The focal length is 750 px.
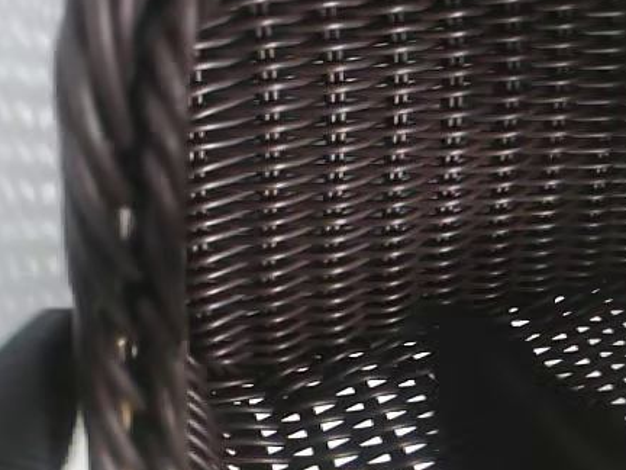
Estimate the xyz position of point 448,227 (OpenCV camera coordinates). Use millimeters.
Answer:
(46, -3, 260)

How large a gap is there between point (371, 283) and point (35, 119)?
121 millimetres

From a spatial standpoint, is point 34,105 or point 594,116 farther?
point 594,116

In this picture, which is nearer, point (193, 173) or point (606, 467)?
point (606, 467)

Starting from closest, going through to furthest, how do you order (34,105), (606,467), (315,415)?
1. (606,467)
2. (34,105)
3. (315,415)

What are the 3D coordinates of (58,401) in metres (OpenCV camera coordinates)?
(-0.038, 0.025, 0.111)

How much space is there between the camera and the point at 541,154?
0.264 m

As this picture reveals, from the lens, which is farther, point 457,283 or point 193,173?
point 457,283

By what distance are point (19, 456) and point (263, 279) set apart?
0.475ft

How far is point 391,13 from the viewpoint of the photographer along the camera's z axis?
0.227m

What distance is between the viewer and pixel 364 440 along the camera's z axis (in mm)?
236

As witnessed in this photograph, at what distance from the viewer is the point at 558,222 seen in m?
0.278

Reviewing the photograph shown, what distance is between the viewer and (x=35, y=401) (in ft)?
0.332

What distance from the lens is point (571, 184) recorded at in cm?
27.4

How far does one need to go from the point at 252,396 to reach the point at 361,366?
1.54 inches

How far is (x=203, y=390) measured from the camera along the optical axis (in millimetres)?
238

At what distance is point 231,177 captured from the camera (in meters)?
0.221

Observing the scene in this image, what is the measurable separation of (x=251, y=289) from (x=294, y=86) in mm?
65

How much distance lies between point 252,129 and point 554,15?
108 millimetres

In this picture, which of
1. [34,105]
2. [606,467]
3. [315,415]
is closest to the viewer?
[606,467]

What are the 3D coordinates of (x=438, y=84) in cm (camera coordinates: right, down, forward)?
(4.0, -4.8, 24.1)

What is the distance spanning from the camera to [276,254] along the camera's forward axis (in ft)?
0.775

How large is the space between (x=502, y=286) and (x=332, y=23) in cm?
11.8
